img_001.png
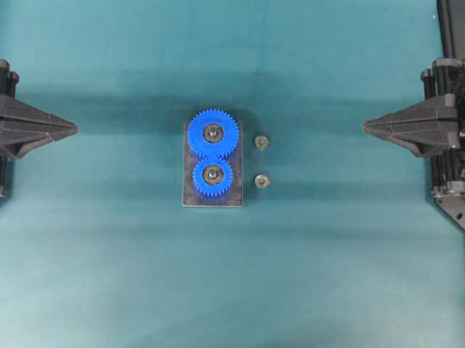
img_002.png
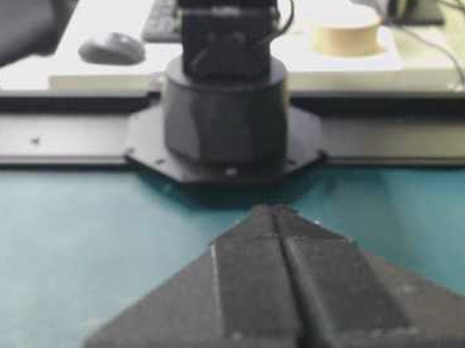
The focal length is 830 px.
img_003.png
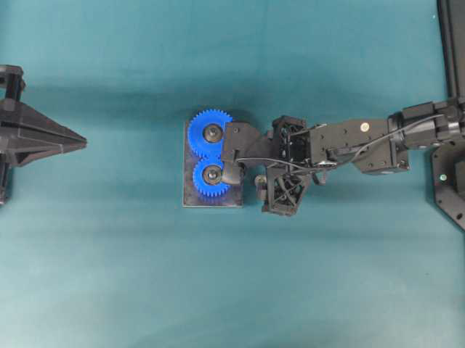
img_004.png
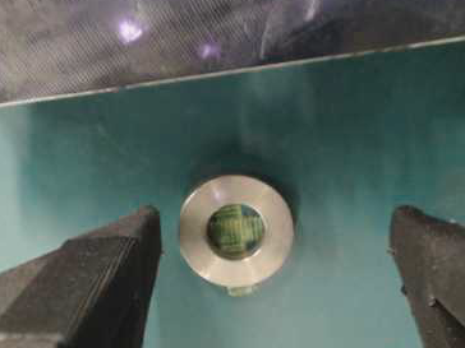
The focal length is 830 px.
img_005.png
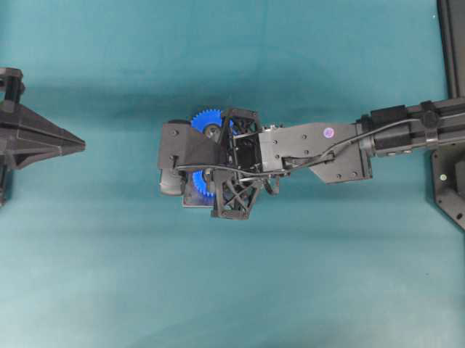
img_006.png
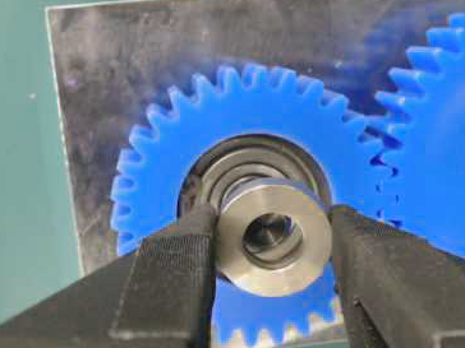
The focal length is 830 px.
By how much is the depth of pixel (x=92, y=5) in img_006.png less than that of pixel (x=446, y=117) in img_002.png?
0.561 m
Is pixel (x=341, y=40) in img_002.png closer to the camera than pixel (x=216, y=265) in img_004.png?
no
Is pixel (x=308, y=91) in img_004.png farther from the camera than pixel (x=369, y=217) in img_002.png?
no
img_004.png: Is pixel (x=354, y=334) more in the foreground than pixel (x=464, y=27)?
no
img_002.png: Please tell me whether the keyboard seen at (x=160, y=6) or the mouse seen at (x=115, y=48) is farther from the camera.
the keyboard
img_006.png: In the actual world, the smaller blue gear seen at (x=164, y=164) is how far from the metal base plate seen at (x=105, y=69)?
0.046 m
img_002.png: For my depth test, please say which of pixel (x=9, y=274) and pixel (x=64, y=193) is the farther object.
pixel (x=64, y=193)
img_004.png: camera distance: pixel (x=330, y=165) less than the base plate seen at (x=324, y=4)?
no
